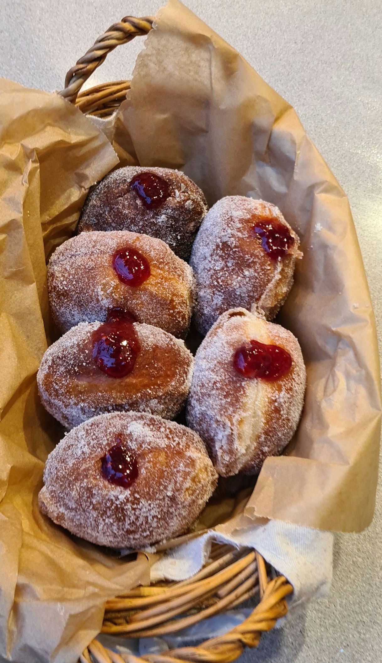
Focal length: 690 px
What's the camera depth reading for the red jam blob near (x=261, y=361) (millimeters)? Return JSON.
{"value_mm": 393}

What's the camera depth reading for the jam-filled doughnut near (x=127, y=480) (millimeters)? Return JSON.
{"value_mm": 368}

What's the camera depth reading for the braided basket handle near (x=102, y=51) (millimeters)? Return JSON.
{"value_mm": 425}

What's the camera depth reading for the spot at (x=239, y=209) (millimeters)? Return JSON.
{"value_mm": 445}

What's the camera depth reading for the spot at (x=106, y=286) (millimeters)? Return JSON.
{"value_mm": 430}

